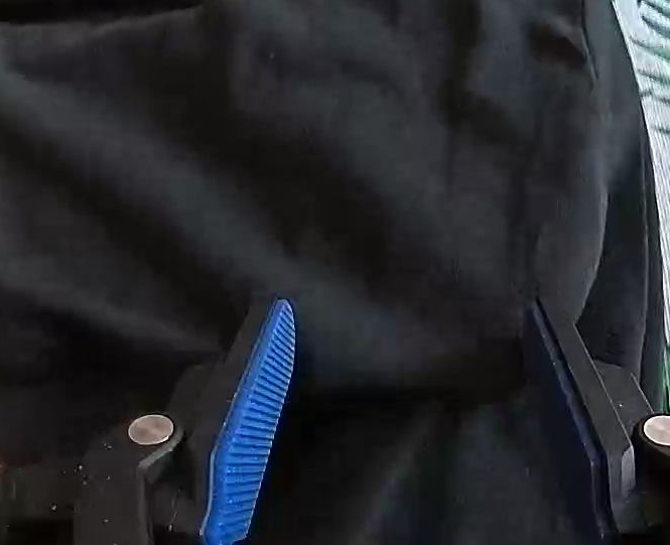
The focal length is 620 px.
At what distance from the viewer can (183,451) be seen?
3.14 inches

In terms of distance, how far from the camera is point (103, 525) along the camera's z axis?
65 mm

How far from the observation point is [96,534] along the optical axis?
6.4 centimetres

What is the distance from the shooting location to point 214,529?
7.1cm

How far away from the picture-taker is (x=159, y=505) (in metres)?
0.072

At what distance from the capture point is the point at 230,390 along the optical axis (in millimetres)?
91

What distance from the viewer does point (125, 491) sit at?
0.232 feet
